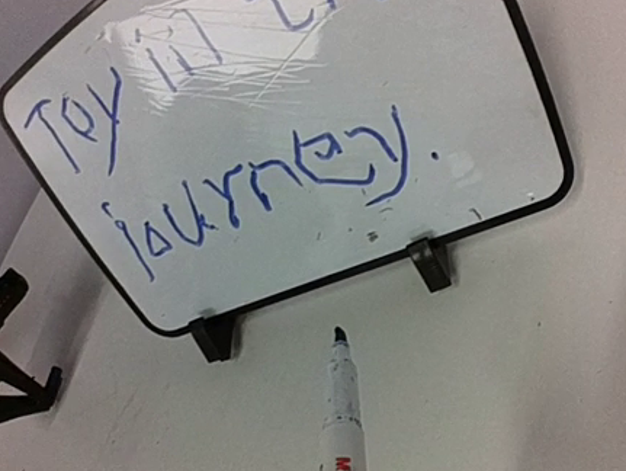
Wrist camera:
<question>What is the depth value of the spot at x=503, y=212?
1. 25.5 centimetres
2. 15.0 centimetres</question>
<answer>1.</answer>
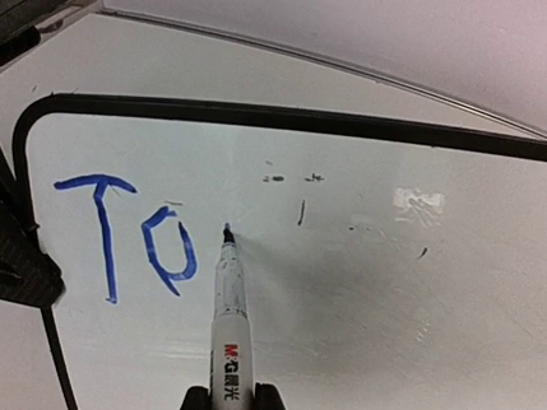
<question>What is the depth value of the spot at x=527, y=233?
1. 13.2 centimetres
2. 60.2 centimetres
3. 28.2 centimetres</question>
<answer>1.</answer>
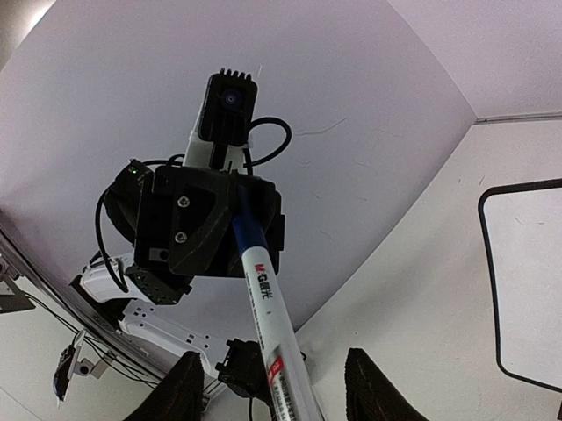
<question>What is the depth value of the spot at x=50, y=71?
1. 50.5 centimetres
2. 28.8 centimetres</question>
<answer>1.</answer>
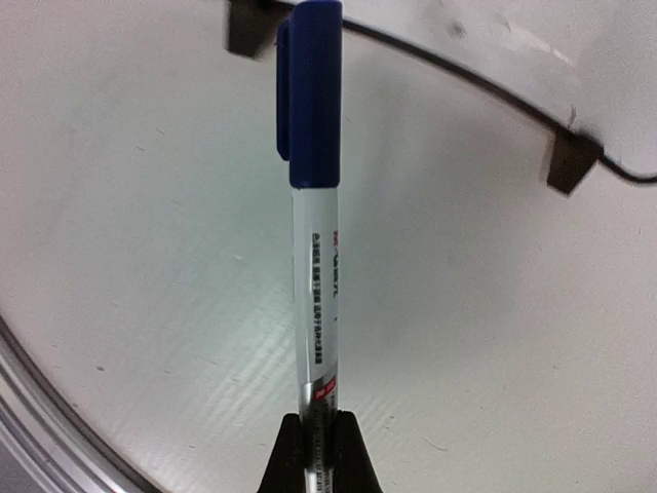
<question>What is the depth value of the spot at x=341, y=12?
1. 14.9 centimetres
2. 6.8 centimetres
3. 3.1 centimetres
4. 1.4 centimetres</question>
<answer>2.</answer>
